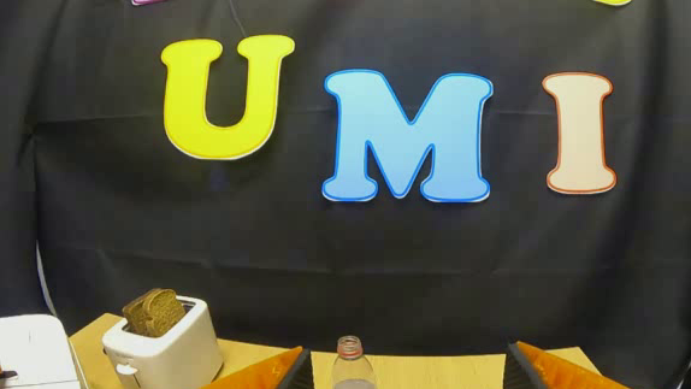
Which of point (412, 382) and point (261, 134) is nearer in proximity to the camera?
point (412, 382)

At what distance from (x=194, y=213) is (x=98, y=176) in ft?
0.944

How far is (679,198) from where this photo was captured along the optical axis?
64.9 cm

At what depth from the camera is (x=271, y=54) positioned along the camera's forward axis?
810mm

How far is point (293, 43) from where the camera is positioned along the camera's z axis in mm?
807

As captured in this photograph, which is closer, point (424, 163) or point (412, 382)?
point (412, 382)

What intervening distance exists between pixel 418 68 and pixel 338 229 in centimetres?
42.8

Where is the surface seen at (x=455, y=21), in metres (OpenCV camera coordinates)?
(0.234, -0.443, 0.766)

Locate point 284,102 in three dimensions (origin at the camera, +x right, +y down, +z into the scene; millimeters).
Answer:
(-136, -223, 819)

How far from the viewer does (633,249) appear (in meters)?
0.701

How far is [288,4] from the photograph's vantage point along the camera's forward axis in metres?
0.803

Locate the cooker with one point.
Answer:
(18, 387)

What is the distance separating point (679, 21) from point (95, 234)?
1.638m

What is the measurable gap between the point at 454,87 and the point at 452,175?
8.42 inches

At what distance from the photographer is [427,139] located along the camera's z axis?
78.2 cm

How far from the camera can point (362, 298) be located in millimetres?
828

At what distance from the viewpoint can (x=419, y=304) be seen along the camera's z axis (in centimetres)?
80.9

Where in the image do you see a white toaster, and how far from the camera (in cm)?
(163, 357), 48.6 cm
